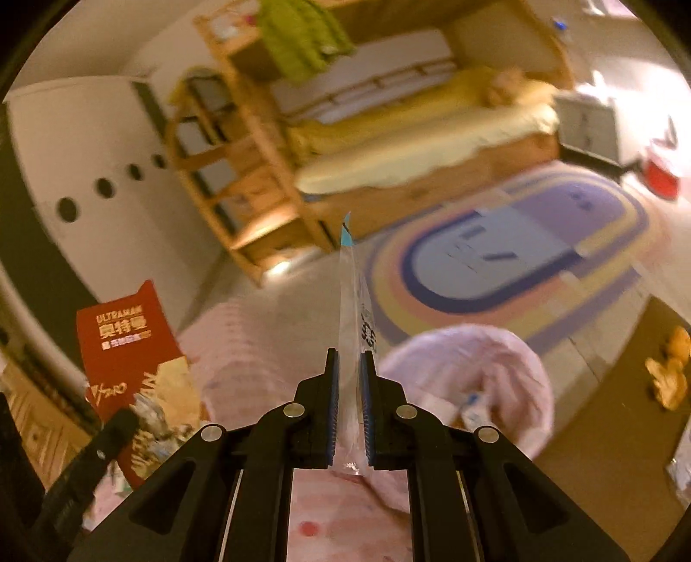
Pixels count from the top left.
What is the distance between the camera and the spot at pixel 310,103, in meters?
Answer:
2.011 m.
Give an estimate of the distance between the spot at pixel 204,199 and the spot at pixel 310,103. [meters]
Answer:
1.586 m.
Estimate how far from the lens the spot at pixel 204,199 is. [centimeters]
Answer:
117.1 cm.
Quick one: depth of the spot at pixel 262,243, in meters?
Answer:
1.444 m.
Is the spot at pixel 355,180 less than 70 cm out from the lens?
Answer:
No.
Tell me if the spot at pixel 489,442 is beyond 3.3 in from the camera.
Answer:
No.
